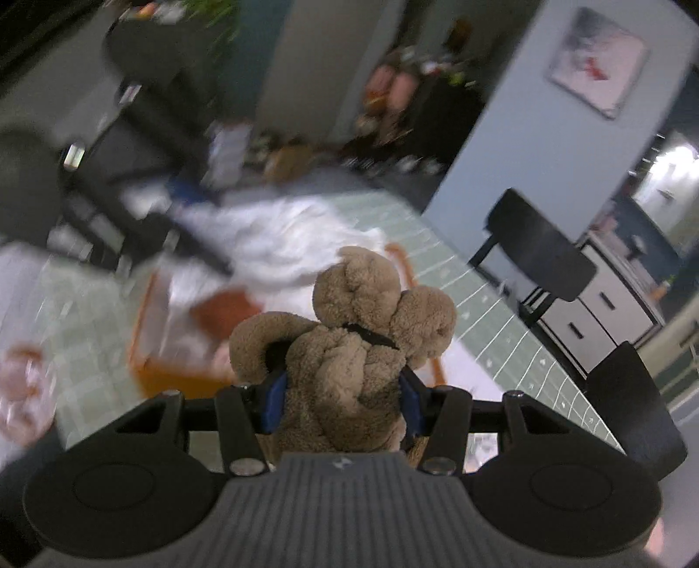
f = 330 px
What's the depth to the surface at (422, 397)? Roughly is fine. 0.10 m
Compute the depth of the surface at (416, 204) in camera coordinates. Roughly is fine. 2.53 m
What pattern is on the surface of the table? A grid of pale lines on green
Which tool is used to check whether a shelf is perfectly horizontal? A spirit level
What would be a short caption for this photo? Gripper holding a fuzzy toy above a table
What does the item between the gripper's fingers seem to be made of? Soft, fuzzy plush fabric
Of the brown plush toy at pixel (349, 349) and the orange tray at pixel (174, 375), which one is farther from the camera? the orange tray
